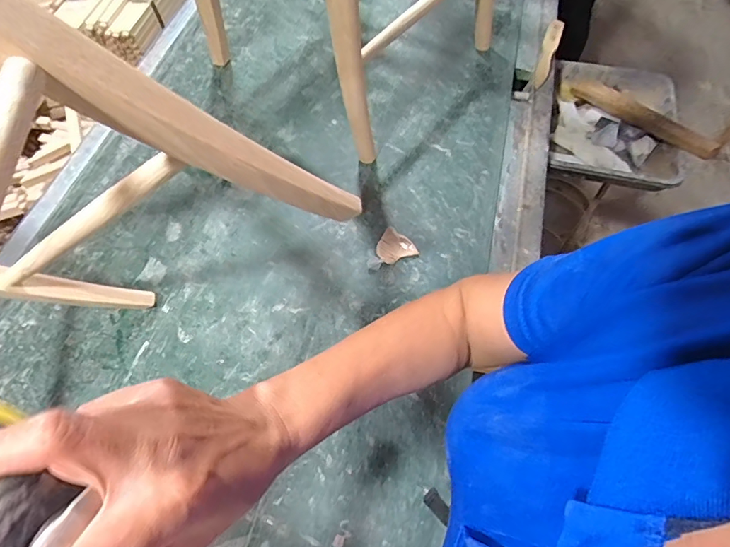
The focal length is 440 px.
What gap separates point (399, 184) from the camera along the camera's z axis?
32.85 inches

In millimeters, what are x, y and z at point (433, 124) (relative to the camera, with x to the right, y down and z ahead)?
(142, -307, 906)

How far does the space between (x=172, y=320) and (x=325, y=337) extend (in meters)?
0.250

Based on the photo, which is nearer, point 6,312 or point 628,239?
point 628,239

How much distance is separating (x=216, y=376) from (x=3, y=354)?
0.346 m

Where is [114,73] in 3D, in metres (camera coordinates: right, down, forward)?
(-0.161, -0.129, 0.283)

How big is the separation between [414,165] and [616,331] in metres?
0.673

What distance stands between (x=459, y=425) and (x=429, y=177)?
1.995 ft

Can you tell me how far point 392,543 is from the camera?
1.831ft

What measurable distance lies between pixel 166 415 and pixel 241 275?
0.564 m

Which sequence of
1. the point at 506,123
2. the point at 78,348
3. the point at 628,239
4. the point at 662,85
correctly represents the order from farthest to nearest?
the point at 662,85, the point at 506,123, the point at 78,348, the point at 628,239

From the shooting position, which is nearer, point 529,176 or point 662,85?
point 529,176

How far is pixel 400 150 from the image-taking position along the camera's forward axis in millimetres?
873

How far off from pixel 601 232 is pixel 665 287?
5.326 ft

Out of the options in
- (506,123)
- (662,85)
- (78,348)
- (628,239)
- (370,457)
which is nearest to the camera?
(628,239)

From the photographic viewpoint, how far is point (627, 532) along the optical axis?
171mm

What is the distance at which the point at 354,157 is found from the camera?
86.0 centimetres

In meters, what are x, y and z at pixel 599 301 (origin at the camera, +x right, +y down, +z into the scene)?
(0.130, 0.015, 0.244)

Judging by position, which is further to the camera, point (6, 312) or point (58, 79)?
point (6, 312)

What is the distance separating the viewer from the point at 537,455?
0.241 meters

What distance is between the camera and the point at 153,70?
100.6cm

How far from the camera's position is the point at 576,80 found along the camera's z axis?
1113 mm

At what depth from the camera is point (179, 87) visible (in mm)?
964
